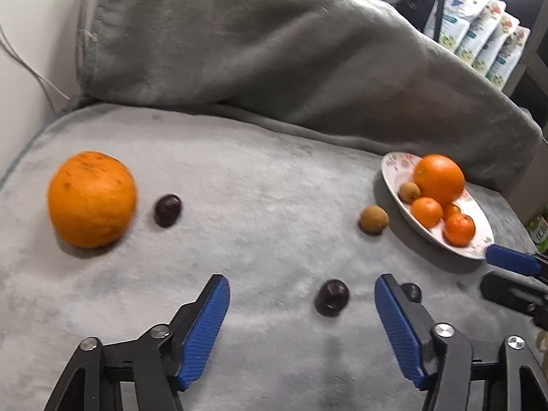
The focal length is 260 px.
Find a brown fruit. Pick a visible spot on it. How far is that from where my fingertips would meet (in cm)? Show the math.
Where the fingertips would meet: at (302, 278), depth ≈ 13.1 cm
Brown fruit: at (374, 220), depth ≈ 24.1 cm
Forward = object depth - fingertip depth = 24.1 - 13.1 = 11.0 cm
Right of the fingertips ≈ 6.7 cm
Down from the fingertips ≈ -2.5 cm
Total distance = √(forward² + right² + down²) = √(11.0² + 6.7² + (-2.5)²) = 13.1 cm
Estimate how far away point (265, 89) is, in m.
0.303
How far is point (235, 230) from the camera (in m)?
0.202
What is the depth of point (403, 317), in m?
0.081
